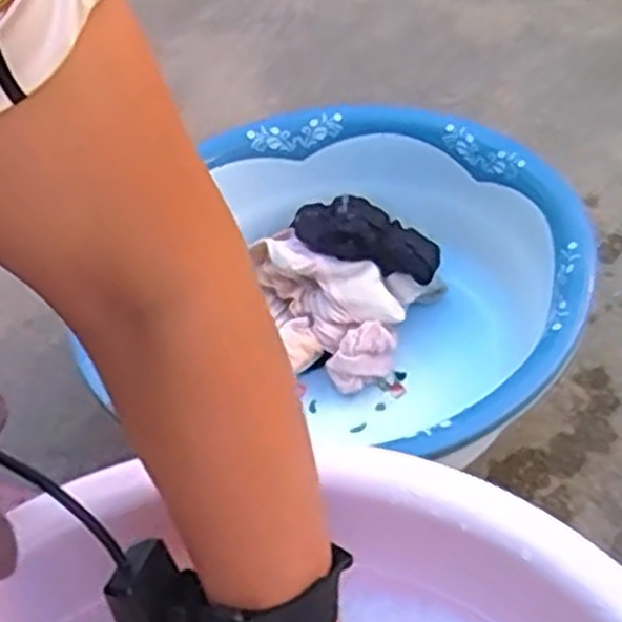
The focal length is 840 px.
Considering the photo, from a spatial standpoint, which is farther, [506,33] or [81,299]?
[506,33]

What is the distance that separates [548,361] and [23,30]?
1.276 feet

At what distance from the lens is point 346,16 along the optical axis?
3.891 feet

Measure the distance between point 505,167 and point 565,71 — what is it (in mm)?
354

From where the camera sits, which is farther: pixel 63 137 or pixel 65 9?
pixel 63 137

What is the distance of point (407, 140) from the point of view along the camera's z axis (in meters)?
0.73

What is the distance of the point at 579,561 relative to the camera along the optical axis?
1.267 ft

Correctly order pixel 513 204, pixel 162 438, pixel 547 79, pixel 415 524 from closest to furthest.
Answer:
pixel 162 438 < pixel 415 524 < pixel 513 204 < pixel 547 79

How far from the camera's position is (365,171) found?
75.3 centimetres

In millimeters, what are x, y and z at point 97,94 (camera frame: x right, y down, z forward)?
(-62, -63, 244)

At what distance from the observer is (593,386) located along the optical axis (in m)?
0.67

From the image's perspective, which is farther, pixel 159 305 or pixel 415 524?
pixel 415 524

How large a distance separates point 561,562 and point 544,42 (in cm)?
79.4

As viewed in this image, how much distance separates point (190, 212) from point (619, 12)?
3.114ft

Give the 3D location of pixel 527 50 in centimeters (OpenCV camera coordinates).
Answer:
(26.7, -32.0, 99.5)

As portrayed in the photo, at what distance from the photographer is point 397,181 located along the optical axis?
748mm

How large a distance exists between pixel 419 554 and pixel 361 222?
0.32 metres

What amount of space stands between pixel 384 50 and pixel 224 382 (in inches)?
35.45

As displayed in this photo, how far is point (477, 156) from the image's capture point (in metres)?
0.70

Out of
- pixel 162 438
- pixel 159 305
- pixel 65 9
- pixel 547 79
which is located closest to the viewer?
pixel 65 9

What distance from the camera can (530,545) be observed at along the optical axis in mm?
396

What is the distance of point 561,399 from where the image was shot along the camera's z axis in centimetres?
66.3

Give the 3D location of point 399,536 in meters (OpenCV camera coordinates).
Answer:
(0.046, 0.114, 0.434)
